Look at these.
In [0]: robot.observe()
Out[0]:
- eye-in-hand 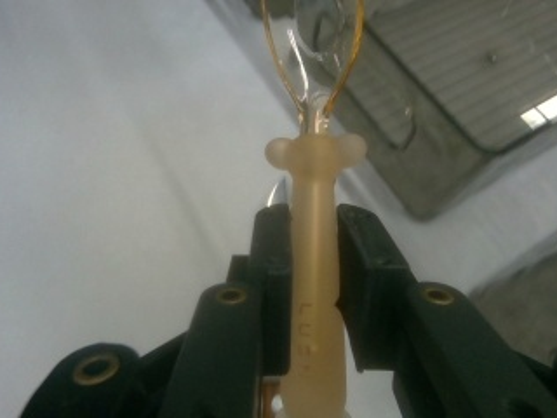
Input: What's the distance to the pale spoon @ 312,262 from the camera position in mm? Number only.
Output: 81
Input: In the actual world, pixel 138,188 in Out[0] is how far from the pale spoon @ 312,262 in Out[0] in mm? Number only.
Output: 168
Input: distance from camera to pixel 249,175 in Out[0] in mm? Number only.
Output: 229
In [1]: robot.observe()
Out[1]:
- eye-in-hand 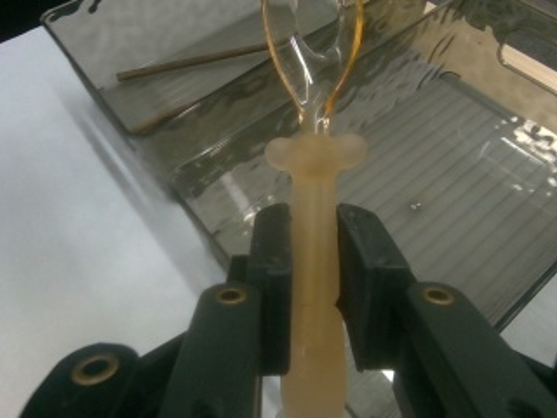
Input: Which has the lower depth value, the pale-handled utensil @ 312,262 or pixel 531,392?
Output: pixel 531,392
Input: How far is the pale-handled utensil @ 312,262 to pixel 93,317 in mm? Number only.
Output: 208
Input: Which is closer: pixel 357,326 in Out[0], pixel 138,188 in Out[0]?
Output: pixel 357,326 in Out[0]
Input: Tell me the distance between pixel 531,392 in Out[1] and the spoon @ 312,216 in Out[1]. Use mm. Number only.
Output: 47
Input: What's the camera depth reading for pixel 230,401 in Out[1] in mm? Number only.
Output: 46
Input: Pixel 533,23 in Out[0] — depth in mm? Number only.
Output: 289
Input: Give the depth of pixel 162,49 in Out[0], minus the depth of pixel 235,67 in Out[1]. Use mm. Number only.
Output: -77
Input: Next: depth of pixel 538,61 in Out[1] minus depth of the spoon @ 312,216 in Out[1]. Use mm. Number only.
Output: 186
